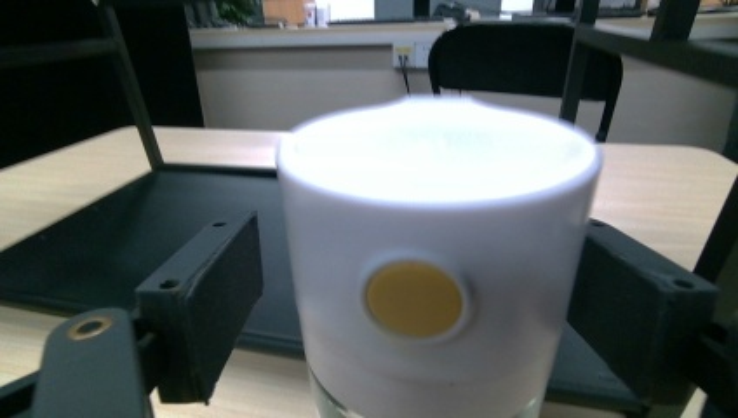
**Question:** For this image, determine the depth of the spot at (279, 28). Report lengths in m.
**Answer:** 1.5 m.

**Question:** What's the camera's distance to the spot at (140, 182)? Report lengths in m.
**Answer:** 0.5 m.

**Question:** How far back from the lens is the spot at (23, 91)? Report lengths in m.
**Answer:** 1.2 m.

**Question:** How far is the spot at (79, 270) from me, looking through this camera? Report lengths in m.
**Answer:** 0.3 m.

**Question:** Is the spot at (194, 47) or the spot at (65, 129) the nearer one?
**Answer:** The spot at (65, 129).

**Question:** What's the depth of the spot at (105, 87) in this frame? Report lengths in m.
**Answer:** 1.4 m.

